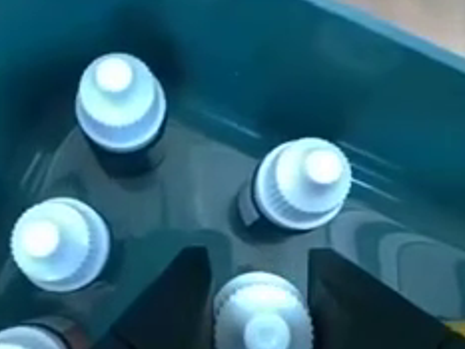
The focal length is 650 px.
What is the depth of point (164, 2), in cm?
12.2
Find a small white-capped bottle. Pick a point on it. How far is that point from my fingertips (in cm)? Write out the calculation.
Where the fingertips would meet: at (264, 280), depth ~ 10.9 cm
Small white-capped bottle: at (60, 240), depth ~ 11.4 cm
Ahead = object depth - fingertip depth = 11.4 - 10.9 = 0.5 cm
Right of the fingertips ~ -3.5 cm
Down from the fingertips ~ -0.6 cm
Total distance = sqrt(ahead**2 + right**2 + down**2) = sqrt(0.5**2 + (-3.5)**2 + (-0.6)**2) = 3.6 cm
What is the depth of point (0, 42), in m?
0.12
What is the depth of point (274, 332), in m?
0.09
